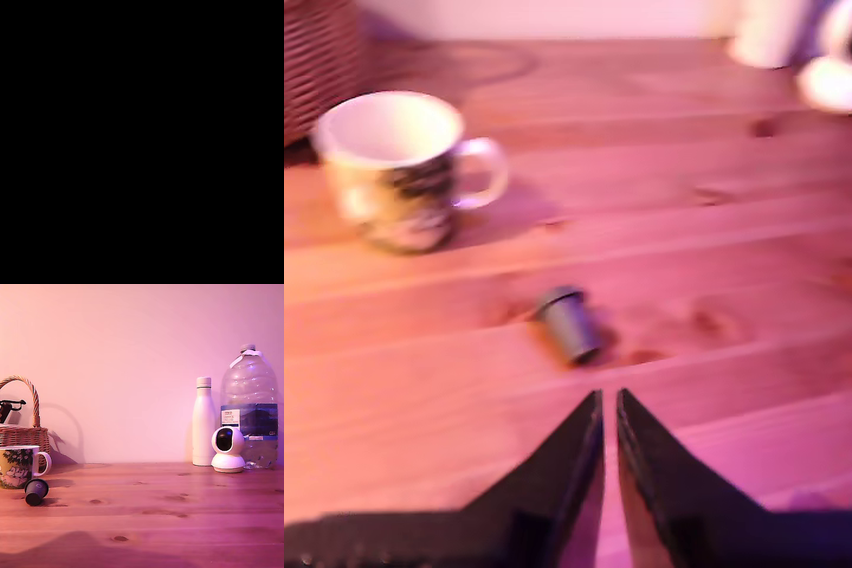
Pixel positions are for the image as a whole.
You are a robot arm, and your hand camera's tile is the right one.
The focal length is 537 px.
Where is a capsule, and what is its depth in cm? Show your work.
Position in the image: (568, 322)
Endpoints: (552, 339), (590, 312)
Apparent span = √((590 − 552)² + (339 − 312)²) = 47 px
Physical span ≈ 2.7 cm
Distance from the camera = focal length × physical span / apparent span = 537 × 2.7 / 47 = 30.8 cm
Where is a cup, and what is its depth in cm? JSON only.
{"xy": [397, 168], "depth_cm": 30.5}
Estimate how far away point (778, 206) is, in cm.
45.5
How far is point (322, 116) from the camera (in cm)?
42.3
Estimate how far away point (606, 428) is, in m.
0.295
